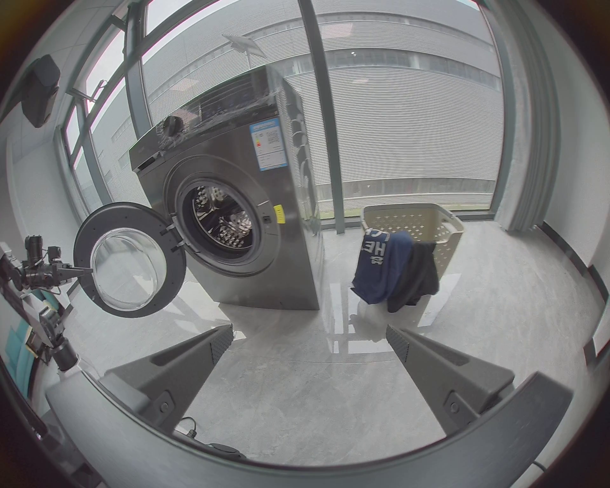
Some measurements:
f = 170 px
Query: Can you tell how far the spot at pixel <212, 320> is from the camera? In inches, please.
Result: 29.1 in
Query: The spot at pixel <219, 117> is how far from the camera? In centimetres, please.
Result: 29.2 cm
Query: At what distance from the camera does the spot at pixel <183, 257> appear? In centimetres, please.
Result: 56.4 cm
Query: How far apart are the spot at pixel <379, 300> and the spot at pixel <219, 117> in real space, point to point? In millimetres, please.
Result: 718 mm
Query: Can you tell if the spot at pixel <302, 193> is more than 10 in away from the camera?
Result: Yes
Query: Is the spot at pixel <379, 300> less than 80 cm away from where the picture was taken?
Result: Yes
